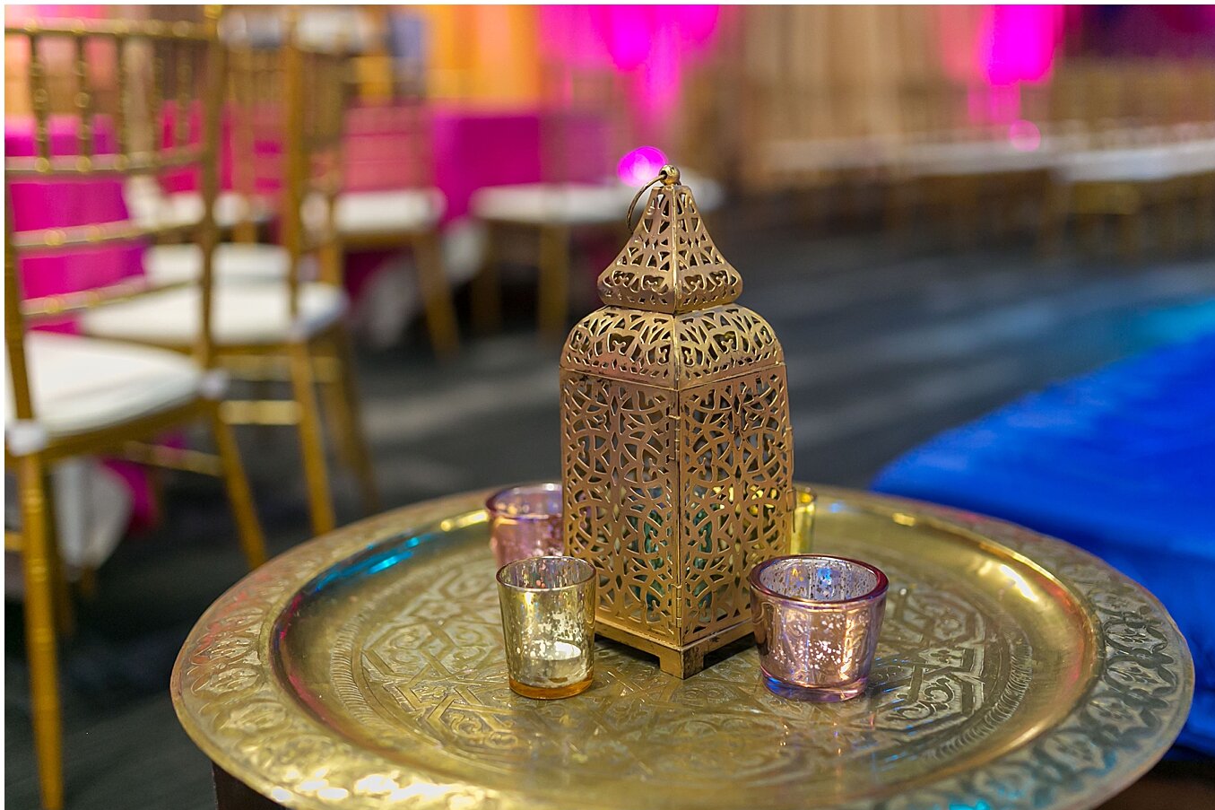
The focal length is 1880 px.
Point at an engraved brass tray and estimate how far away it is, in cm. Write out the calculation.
Position in the image: (705, 747)
Opposite edges: (180, 707), (1189, 699)
Span in the image = √((1189 − 180)² + (707 − 699)²) = 1009 px
True span ≈ 57.8 cm
Depth = focal length × true span / span in the image = 1880 × 57.8 / 1009 = 107.7 cm
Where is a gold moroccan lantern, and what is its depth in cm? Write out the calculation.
Position in the image: (674, 440)
Opposite edges: (670, 166), (678, 675)
Span in the image = √((678 − 670)² + (675 − 166)²) = 509 px
True span ≈ 31.0 cm
Depth = focal length × true span / span in the image = 1880 × 31.0 / 509 = 114.5 cm
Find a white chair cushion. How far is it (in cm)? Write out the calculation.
Position in the image: (225, 311)
Opposite edges: (80, 322), (346, 303)
Span in the image = √((346 − 80)² + (322 − 303)²) = 267 px
True span ≈ 33.4 cm
Depth = focal length × true span / span in the image = 1880 × 33.4 / 267 = 235.2 cm
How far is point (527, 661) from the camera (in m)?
1.113
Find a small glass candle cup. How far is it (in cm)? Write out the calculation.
Position in the image: (817, 623)
Opposite edges: (817, 553), (818, 699)
Span in the image = √((818 − 817)² + (699 − 553)²) = 146 px
True span ≈ 8.5 cm
Depth = focal length × true span / span in the image = 1880 × 8.5 / 146 = 109.5 cm
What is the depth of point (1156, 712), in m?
1.053
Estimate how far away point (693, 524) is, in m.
1.138
